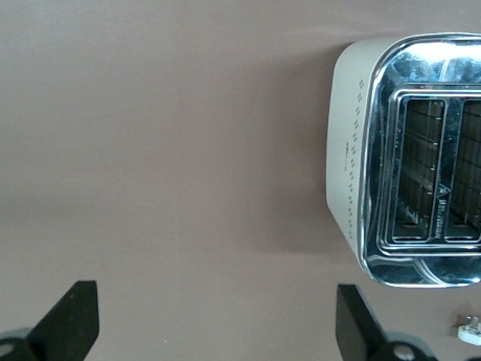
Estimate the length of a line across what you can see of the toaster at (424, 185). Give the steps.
Physical size ≈ 24.3 cm
Edges: (416, 286), (437, 34)
Apparent size = sqrt((437 - 416)^2 + (286 - 34)^2) = 253 px
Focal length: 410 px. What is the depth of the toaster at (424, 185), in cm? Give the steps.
Distance from the camera = focal length * physical size / apparent size = 410 * 24.3 / 253 = 39.4 cm
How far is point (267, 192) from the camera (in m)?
0.566
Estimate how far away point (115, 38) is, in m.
0.514
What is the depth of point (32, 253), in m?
0.579
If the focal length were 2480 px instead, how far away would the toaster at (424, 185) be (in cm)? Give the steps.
Distance from the camera = focal length * physical size / apparent size = 2480 * 24.3 / 253 = 238.2 cm
